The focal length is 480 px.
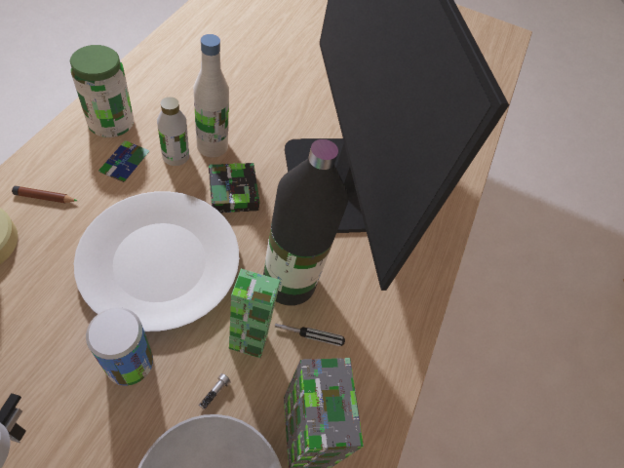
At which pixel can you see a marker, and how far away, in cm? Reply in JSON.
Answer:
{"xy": [42, 194], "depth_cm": 76.9}

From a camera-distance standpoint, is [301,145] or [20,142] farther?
[20,142]

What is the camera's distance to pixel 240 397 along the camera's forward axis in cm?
66.2

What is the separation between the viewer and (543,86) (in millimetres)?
2388

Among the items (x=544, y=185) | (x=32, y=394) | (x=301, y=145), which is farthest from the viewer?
(x=544, y=185)

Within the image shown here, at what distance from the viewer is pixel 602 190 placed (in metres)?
2.052

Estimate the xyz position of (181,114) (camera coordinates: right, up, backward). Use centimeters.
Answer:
(-22.1, 20.3, -79.5)

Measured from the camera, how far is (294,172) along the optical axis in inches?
21.80

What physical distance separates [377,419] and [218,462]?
226 mm

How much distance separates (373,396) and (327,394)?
8.00 inches

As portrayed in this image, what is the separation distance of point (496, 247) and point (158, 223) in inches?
54.41

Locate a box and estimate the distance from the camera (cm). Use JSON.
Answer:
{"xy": [252, 312], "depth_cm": 57.1}

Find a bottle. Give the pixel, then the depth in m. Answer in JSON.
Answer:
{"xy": [173, 133], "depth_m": 0.795}

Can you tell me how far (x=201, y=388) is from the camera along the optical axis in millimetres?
659

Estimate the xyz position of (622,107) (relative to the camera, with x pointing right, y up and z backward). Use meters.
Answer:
(1.485, 0.606, -2.387)

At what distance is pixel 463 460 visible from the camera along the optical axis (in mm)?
1368

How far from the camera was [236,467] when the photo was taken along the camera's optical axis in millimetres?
609

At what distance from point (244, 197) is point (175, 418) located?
1.210ft

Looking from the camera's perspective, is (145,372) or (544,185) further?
(544,185)

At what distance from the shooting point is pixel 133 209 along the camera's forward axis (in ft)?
2.562
